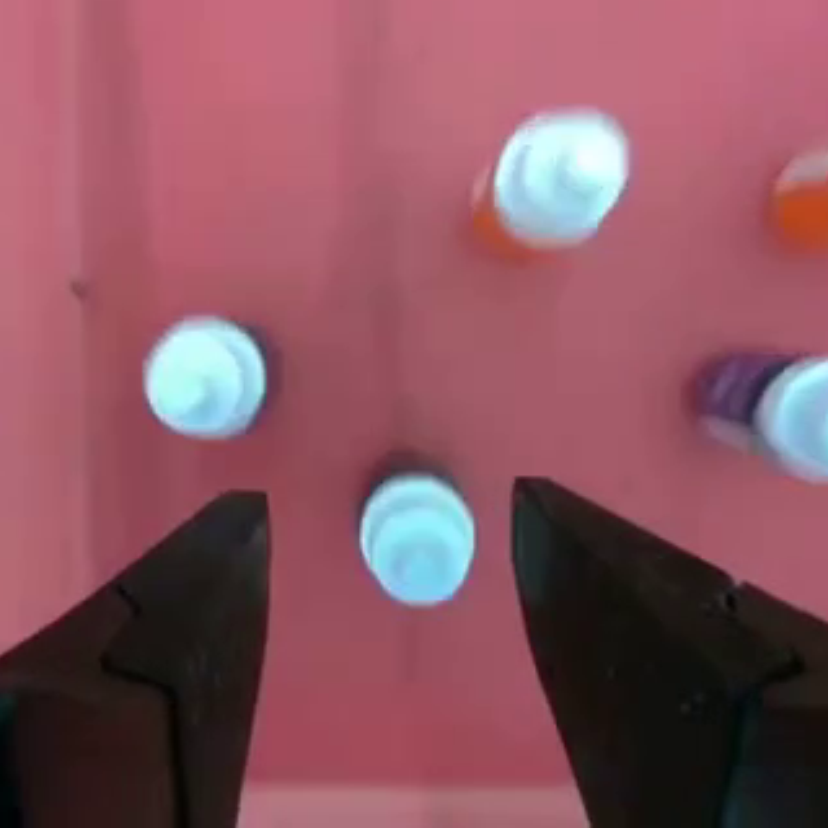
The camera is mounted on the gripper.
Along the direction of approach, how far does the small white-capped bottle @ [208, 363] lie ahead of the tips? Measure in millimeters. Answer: 26
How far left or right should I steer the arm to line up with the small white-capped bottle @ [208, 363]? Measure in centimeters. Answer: left 2.6
